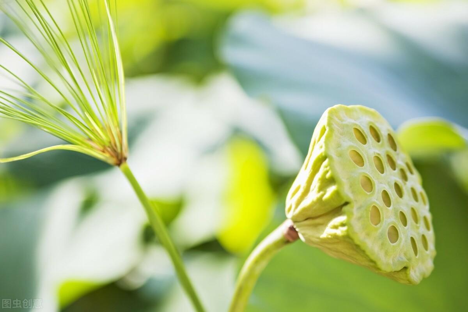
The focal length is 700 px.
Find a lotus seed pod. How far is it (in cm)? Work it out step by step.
Position in the image: (363, 197)
Opposite edges: (322, 116), (409, 283)
Span in pixels = sqrt((409 - 322)^2 + (283 - 116)^2) = 188 px
Real span ≈ 9.5 cm
Distance from the camera = focal length * real span / span in pixels = 700 * 9.5 / 188 = 35.4 cm
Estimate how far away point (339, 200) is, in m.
0.340
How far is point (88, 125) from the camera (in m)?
0.386
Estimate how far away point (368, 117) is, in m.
0.369
